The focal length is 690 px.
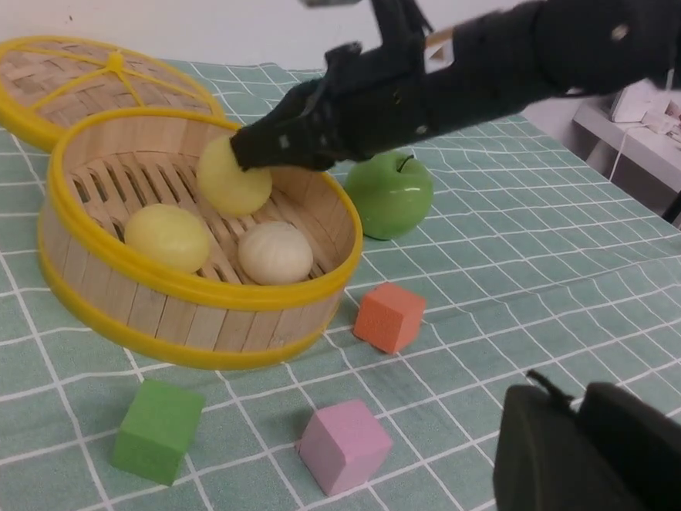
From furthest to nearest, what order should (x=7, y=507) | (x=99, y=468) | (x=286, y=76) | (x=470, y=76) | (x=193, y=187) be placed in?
(x=286, y=76), (x=193, y=187), (x=470, y=76), (x=99, y=468), (x=7, y=507)

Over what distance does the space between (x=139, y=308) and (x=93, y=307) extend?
1.28 inches

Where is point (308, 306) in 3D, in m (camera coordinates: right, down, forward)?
(-0.021, 0.033, 0.447)

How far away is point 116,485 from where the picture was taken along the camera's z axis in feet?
1.125

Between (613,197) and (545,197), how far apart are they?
0.153m

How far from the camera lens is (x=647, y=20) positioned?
345mm

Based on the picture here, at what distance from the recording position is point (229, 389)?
0.424 m

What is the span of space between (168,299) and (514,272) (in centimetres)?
40.2

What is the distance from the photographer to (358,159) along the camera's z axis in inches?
17.52

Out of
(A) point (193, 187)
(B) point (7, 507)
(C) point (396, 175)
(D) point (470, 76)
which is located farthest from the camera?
(C) point (396, 175)

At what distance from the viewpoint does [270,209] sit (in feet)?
1.828

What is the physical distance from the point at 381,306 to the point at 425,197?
15.9cm

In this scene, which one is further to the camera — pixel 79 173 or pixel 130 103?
pixel 130 103

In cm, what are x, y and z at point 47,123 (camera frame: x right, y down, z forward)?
(-23.4, -10.5, 54.6)

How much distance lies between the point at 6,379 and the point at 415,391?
0.264 m

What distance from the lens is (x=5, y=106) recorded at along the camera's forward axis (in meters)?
0.543

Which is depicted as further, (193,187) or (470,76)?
(193,187)

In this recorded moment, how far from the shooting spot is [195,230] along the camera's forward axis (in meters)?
0.447

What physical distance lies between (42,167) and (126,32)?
281 mm

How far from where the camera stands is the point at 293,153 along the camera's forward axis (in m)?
0.449

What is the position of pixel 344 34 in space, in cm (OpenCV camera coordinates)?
(0.5, -29.5, 93.5)

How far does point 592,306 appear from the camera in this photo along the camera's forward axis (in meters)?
0.697

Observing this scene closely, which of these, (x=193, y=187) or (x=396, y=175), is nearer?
(x=193, y=187)
